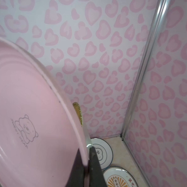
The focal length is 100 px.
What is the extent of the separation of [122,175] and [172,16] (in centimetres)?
75.8

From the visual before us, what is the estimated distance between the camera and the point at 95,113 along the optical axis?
698mm

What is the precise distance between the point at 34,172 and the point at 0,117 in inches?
3.41

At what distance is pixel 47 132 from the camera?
0.115m

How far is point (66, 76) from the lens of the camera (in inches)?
20.99

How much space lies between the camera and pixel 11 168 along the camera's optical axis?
14.7 centimetres

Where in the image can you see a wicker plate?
(78, 111)

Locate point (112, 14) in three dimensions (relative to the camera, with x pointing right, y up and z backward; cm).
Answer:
(8.2, 32.2, -46.4)

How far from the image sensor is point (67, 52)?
1.594ft

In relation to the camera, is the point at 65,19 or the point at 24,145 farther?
the point at 65,19

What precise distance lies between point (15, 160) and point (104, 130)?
2.313ft

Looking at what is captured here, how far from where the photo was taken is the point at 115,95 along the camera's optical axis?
0.670 m

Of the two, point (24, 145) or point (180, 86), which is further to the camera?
point (180, 86)

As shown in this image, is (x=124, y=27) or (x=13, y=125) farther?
(x=124, y=27)

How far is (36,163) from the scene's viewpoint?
0.137m

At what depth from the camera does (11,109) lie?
127 millimetres

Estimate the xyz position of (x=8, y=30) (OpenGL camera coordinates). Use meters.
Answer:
(-0.338, 0.234, -0.388)

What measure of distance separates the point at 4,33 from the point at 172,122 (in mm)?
795
